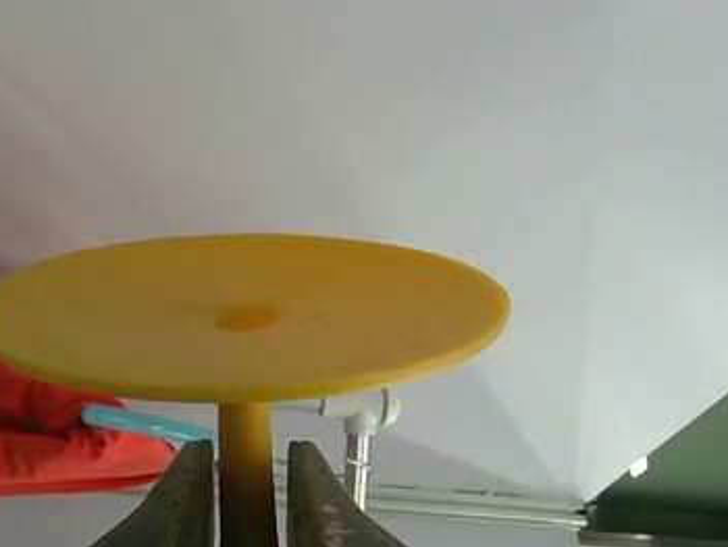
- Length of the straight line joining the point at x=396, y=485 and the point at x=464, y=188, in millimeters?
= 507
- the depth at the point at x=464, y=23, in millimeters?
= 493
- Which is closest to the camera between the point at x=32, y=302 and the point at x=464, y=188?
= point at x=32, y=302
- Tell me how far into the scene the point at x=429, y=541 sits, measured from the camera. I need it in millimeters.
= 988
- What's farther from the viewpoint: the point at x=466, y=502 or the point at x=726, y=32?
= point at x=466, y=502
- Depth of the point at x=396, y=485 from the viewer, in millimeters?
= 989
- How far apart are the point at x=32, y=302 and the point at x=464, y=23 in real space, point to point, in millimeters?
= 419
